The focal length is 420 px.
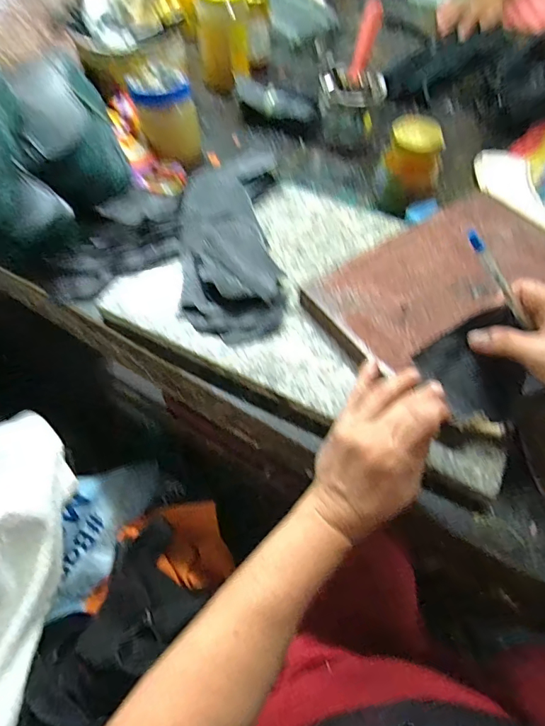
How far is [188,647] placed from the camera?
11.61 inches

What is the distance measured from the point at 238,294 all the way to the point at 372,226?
19.9 centimetres

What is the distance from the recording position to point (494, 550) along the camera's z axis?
0.33m

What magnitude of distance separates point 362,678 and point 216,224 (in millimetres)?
467

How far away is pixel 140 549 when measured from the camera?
1.604ft

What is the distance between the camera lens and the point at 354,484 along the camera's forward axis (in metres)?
0.33

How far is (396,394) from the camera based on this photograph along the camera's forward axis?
1.103ft

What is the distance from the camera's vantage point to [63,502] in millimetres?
492

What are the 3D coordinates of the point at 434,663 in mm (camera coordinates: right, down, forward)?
(198, 368, 520)

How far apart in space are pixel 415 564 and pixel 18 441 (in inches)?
22.34

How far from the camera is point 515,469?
0.36 metres

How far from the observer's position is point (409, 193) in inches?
20.22

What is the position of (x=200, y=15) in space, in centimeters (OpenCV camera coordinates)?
(-10.6, -51.6, 62.9)

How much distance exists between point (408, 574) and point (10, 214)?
0.66 meters

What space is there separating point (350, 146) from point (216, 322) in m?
0.36

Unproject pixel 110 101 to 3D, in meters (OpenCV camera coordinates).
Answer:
(-0.224, -0.360, 0.584)

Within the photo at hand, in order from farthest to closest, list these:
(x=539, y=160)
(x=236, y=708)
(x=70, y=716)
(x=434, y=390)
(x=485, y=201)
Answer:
(x=539, y=160) → (x=485, y=201) → (x=70, y=716) → (x=434, y=390) → (x=236, y=708)

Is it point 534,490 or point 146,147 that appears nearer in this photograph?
point 534,490

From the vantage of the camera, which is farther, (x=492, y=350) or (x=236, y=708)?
(x=492, y=350)

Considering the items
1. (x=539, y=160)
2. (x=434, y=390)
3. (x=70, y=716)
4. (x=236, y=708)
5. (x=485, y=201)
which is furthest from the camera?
(x=539, y=160)

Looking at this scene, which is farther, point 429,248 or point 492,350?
point 429,248

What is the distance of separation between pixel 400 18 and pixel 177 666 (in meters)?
1.14

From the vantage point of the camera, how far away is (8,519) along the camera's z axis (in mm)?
439
